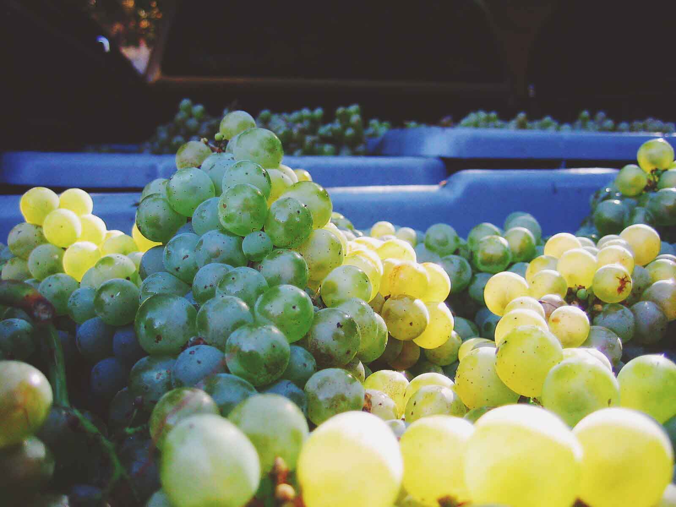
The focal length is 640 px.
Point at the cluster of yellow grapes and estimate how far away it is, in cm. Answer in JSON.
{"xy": [65, 236], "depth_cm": 21.8}
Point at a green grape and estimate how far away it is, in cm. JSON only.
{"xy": [272, 428], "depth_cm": 11.5}
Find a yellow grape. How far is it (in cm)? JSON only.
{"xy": [518, 322], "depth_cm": 17.3}
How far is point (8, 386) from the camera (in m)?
0.112
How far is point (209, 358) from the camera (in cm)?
14.2
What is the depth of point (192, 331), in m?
0.154
